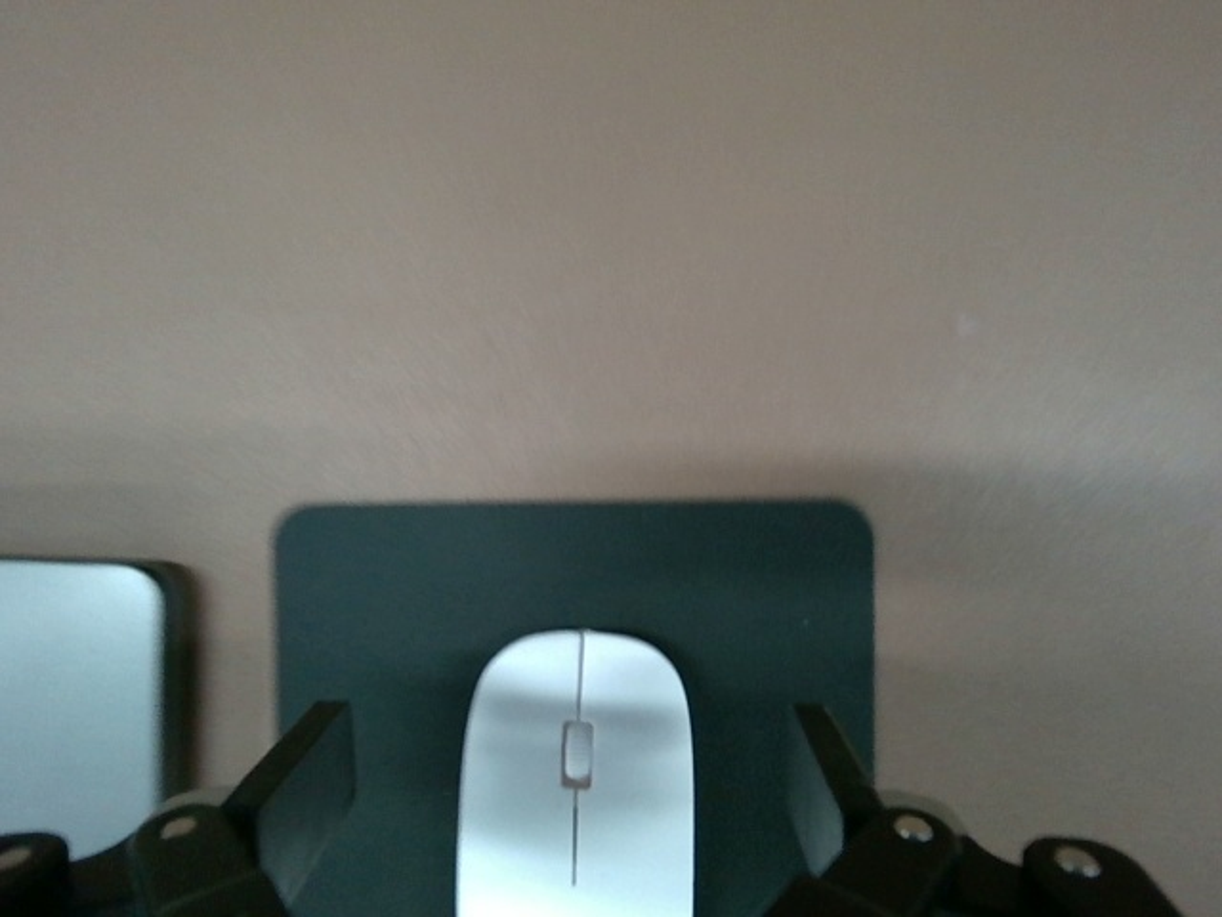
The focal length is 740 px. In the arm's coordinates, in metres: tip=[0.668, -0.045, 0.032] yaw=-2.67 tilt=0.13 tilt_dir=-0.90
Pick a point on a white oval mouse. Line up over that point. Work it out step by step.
White oval mouse: pixel (579, 784)
Spot straight below the gripper: (578, 719)
Offset right in the picture ≈ 0.001 m
Offset up in the picture ≈ -0.015 m
Picture right, in the arm's axes = (cos(yaw), sin(yaw)) = (cos(-2.67), sin(-2.67)) = (-0.891, -0.454)
Picture up, in the arm's axes = (-sin(yaw), cos(yaw)) = (0.454, -0.891)
Move = offset right * picture right + offset up * picture up = 0.001 * (-0.891, -0.454) + (-0.015) * (0.454, -0.891) = (-0.008, 0.013) m
Goal = tip + move = (0.668, -0.045) + (-0.008, 0.013) = (0.660, -0.032) m
Distance to move = sqrt((-0.008)^2 + 0.013^2) = 0.015 m
Lined up to begin with (within 0.02 m)? 0.015 < 0.02, so yes
